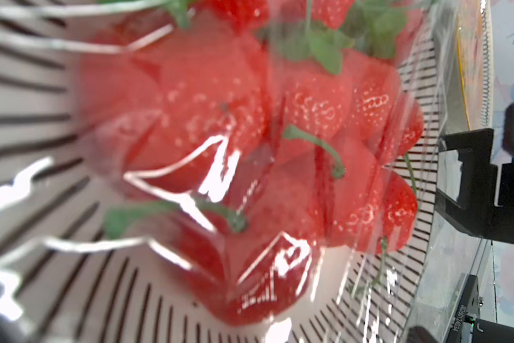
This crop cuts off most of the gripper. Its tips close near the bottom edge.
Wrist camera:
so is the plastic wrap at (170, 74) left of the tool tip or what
yep

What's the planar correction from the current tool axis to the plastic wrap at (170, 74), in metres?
Move 0.028 metres to the left and 0.072 metres up.

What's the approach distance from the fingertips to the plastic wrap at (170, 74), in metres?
I'd say 0.006 metres.

